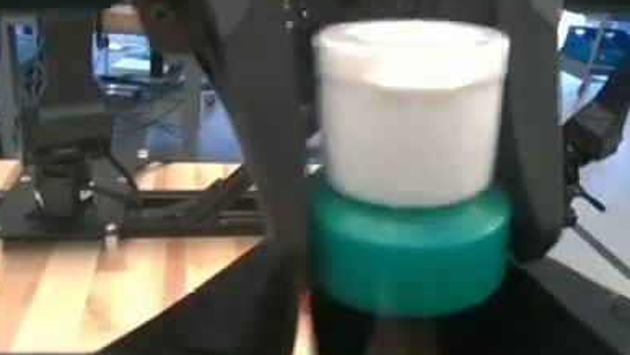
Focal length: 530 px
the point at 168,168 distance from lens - 0.749 meters
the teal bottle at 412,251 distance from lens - 0.074 meters
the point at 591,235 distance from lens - 2.427 meters
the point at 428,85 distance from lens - 0.069 meters
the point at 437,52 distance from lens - 0.068 meters
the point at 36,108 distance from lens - 0.499 meters
